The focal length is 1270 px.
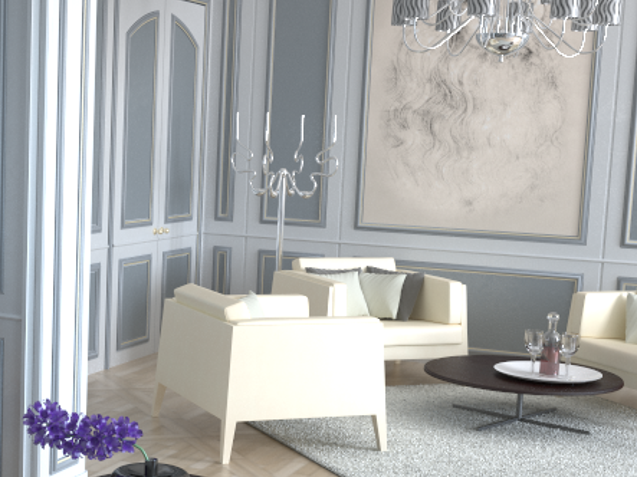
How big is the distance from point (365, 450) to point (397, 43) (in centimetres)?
290

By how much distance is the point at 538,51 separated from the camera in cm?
712

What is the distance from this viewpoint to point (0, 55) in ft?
13.2

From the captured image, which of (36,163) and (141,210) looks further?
(141,210)

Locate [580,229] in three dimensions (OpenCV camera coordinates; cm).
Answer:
(140, -4, 711)

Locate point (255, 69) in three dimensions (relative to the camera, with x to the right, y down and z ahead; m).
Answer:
(-0.38, -1.00, 7.64)

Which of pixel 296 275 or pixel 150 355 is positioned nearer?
pixel 296 275

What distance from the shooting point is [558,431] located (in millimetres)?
5806

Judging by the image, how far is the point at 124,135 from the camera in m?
6.73

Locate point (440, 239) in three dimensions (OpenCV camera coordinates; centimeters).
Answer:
(68, 1, 735)

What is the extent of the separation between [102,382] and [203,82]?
7.11 ft

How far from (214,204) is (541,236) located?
1.94m

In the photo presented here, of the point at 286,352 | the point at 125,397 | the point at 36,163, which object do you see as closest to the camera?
the point at 36,163

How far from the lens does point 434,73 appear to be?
731cm

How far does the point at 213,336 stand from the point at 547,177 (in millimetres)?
2735

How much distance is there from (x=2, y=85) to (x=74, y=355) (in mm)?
942

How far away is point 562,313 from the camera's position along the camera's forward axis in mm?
7168

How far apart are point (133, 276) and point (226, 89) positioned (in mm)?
1415

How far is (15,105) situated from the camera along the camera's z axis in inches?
159

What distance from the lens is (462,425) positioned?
5.79 meters

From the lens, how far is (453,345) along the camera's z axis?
21.9 feet

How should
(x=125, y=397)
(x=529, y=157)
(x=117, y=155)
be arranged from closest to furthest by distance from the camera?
(x=125, y=397)
(x=117, y=155)
(x=529, y=157)

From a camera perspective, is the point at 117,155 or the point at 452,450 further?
the point at 117,155
